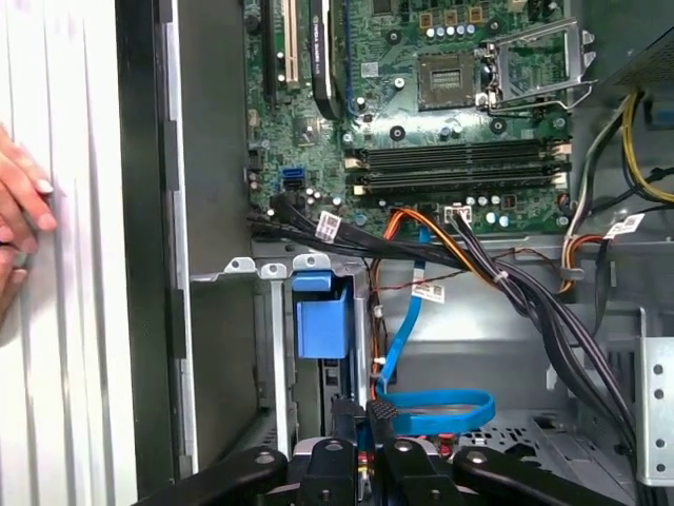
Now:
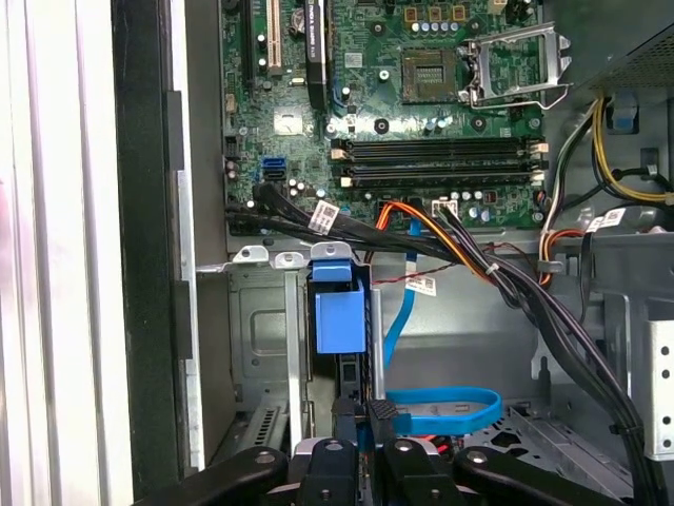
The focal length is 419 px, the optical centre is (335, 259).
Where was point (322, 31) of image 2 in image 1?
[327, 47]
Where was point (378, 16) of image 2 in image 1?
[394, 24]
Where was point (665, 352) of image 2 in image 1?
[657, 371]
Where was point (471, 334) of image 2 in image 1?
[492, 341]
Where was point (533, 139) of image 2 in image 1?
[556, 140]
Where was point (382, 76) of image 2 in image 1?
[398, 84]
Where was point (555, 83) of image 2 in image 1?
[578, 81]
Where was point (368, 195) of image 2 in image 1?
[382, 202]
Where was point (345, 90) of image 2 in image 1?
[360, 100]
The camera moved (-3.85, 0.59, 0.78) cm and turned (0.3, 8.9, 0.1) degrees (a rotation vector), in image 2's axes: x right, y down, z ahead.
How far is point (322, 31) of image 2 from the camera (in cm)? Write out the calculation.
Match in image 1: (327, 47)
Lens distortion: small
Corrected for the turn = (327, 47) rotated by (-0.3, -8.9, -0.1) degrees = (261, 47)
Parallax in x = 261 - 322 = -61 px
Pixels from centre = 261 - 335 = -74 px
Depth = (focal length * move right - pixels from centre * move ahead) / parallax = (419 * (-3.85) - (-74) * 0.78) / (-61) = (-1613.15 - (-57.72)) / (-61) = -1555.43 / (-61) = 25.5 cm
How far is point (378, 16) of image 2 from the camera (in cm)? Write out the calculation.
Match in image 1: (394, 24)
Lens distortion: small
Corrected for the turn = (394, 24) rotated by (-0.3, -8.9, -0.1) degrees = (328, 29)
Parallax in x = 328 - 378 = -50 px
Pixels from centre = 328 - 335 = -7 px
Depth = (focal length * move right - pixels from centre * move ahead) / parallax = (419 * (-3.85) - (-7) * 0.78) / (-50) = (-1613.15 - (-5.46)) / (-50) = -1607.69 / (-50) = 32.2 cm
